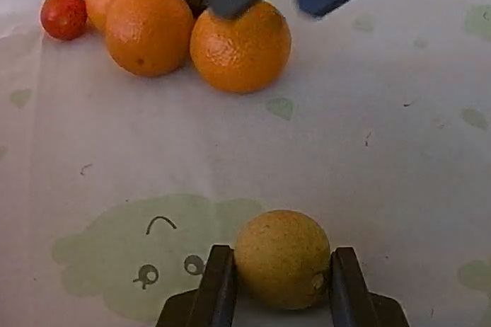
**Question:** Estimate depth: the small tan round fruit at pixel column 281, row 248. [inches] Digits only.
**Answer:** 4.2

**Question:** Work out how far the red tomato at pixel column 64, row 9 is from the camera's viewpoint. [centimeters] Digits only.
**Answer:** 19.3

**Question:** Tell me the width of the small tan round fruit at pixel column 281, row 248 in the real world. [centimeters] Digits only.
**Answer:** 2.4

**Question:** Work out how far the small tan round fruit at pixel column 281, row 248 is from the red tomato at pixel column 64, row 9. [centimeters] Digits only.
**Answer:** 16.8

